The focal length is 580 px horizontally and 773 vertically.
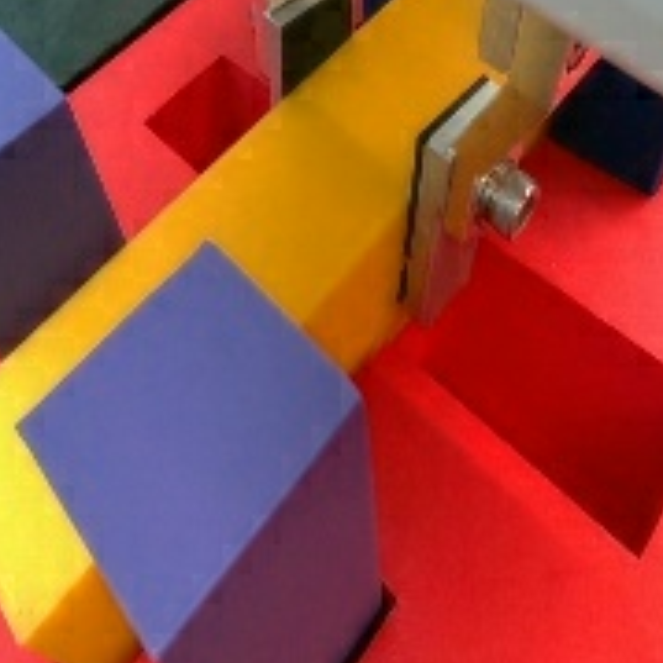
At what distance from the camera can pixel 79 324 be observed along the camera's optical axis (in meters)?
0.11

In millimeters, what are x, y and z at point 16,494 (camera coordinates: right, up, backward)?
(-50, -20, -92)

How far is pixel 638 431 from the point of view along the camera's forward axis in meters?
0.14

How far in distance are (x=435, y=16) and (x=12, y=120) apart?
9.8cm

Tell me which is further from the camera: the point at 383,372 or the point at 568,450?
the point at 568,450

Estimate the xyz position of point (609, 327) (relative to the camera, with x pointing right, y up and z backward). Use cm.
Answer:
(6.4, 0.1, -13.3)

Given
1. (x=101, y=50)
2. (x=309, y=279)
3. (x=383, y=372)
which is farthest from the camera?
(x=101, y=50)

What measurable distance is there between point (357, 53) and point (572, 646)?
0.10 m

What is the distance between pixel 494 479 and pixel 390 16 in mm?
88

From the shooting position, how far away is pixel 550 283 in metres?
0.14

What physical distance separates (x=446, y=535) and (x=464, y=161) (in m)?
0.05

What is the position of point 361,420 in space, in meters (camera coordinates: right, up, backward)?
(0.004, -0.008, -0.069)

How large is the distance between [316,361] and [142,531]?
0.02m

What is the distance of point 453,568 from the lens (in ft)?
0.36

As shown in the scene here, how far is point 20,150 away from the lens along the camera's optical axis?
0.323 ft

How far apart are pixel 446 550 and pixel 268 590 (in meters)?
0.05

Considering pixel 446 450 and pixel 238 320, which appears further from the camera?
pixel 446 450

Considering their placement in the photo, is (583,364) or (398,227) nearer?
(398,227)

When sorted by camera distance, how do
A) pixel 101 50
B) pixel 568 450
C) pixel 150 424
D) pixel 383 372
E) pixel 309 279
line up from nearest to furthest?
pixel 150 424, pixel 309 279, pixel 383 372, pixel 568 450, pixel 101 50

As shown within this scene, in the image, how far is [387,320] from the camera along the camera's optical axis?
0.14 m

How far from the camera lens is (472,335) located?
0.17 meters

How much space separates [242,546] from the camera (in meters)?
0.06

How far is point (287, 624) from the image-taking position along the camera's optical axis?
0.260 feet
